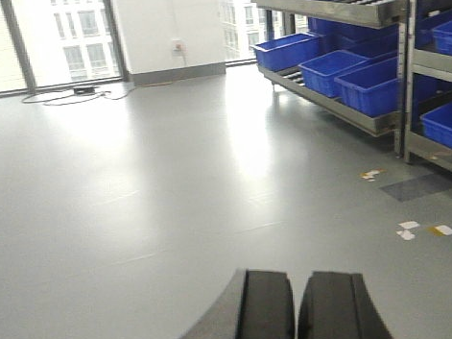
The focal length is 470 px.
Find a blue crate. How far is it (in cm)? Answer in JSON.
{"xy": [335, 60], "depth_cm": 302.0}
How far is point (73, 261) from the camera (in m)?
1.786
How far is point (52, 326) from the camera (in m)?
1.479
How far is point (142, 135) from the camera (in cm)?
299.9
